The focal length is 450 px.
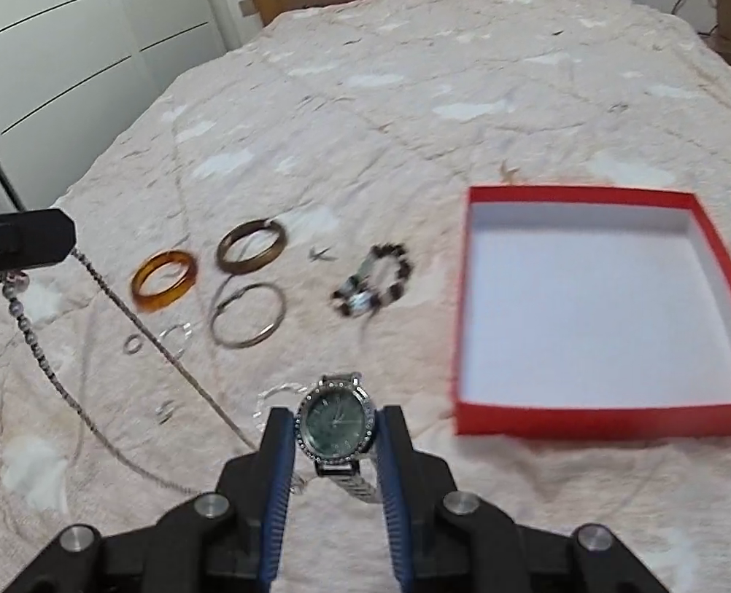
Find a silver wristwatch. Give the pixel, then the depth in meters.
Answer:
(333, 426), 0.112 meters

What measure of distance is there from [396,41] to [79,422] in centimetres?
107.6

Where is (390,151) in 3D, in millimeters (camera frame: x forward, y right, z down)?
(526, 32, -177)

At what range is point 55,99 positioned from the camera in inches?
41.07

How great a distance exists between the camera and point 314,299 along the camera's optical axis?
35.6cm

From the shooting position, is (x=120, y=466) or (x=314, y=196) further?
(x=314, y=196)

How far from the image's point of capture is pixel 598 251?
32.5cm

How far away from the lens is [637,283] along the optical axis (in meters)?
0.294

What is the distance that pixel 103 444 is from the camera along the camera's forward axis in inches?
11.94

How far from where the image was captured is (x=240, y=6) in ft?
5.738

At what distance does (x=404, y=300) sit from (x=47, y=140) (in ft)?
4.273

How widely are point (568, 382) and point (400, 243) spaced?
179mm

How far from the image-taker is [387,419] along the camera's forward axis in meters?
0.110

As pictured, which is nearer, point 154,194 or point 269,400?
point 269,400

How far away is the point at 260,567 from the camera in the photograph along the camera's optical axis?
0.066 meters

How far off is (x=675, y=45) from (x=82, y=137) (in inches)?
65.55

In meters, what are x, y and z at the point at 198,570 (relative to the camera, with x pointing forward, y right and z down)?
(0.059, -0.026, 0.044)

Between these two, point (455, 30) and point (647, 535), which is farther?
point (455, 30)

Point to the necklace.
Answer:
(40, 355)
